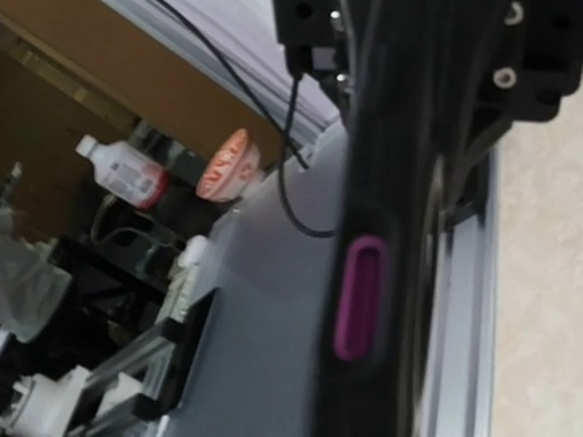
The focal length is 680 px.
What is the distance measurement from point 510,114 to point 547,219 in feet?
0.727

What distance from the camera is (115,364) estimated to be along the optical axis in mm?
950

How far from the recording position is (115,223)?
340.9 cm

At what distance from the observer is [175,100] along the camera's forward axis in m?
1.788

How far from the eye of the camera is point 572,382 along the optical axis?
0.318 metres

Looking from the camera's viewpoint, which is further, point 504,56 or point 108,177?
point 108,177

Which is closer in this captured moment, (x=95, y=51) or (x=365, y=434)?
(x=365, y=434)

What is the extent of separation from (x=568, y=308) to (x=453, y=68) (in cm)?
24.4

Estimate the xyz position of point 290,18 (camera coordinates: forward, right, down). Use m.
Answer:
(0.213, 0.000, -0.064)

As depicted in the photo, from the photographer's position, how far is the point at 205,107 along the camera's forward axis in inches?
71.47

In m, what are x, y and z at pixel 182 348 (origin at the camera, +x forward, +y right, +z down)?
(0.808, -0.131, 0.155)

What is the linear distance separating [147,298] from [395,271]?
3.684 metres

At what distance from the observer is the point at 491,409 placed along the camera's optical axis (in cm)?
35.5

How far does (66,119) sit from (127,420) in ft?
15.074

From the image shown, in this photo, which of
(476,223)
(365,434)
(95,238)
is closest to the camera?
(365,434)

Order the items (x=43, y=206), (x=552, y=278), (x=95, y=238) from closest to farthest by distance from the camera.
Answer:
(x=552, y=278) < (x=95, y=238) < (x=43, y=206)

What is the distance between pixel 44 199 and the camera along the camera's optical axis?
15.119 ft

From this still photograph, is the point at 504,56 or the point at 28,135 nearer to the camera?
the point at 504,56

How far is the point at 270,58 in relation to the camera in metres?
0.791

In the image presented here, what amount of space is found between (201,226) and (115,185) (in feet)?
0.467

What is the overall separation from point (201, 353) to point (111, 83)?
1.120m

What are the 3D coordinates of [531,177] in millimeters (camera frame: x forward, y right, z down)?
(444, 162, -28)

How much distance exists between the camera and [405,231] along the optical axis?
93mm
